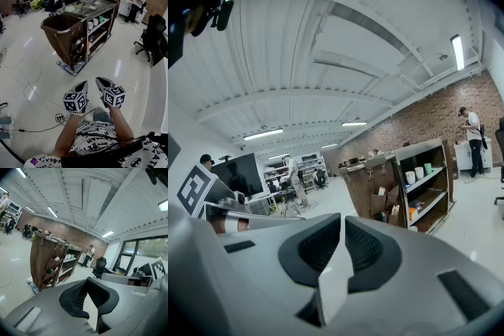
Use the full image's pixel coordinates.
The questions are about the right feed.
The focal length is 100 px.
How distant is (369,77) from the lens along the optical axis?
5.649ft

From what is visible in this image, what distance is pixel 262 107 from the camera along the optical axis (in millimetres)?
1840

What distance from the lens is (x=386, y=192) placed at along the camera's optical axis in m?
0.527

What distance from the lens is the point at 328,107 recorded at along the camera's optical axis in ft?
9.027

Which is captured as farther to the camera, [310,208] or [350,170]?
[310,208]

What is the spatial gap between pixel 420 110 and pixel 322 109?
310.7cm

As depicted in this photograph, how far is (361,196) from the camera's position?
0.583 metres

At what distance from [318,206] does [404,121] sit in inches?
159.40

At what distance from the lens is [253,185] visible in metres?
1.443

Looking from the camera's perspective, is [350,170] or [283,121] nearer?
[350,170]

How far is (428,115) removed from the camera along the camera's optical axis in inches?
78.94

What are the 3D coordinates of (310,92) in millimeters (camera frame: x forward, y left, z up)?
(1811, 586, 1640)

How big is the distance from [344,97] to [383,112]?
2.310 metres

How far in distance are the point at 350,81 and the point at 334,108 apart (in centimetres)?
115.4

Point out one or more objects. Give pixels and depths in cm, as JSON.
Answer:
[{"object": "cloth pockets", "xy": [394, 209], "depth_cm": 56.4}]

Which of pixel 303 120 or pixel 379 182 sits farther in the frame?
pixel 303 120

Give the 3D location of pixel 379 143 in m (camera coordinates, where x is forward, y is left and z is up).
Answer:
(4.098, -1.944, 1.106)

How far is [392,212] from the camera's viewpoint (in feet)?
1.840
